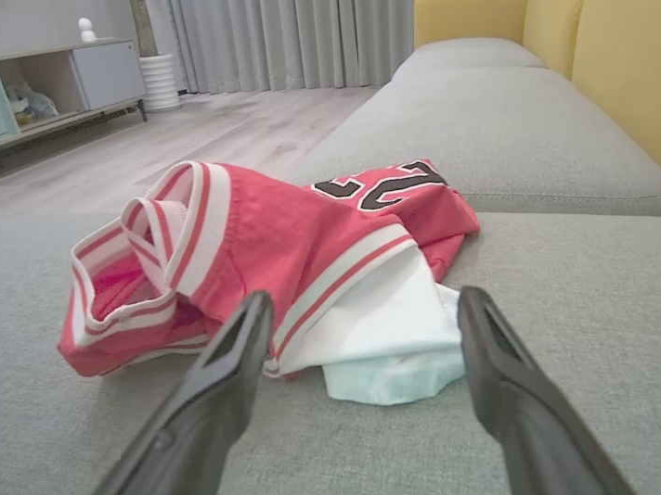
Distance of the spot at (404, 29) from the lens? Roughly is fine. approximately 340 centimeters
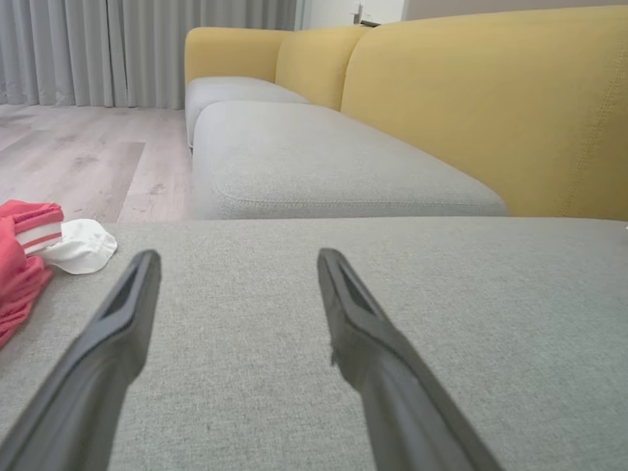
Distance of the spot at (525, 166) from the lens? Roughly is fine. approximately 85 centimeters
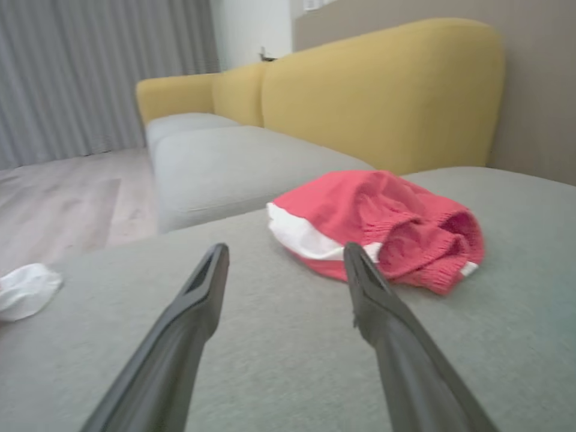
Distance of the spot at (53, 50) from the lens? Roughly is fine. approximately 273 centimeters
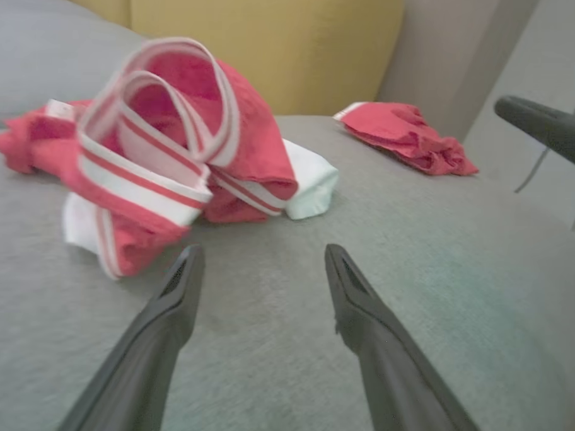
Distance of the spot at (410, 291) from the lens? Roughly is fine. approximately 21 centimeters
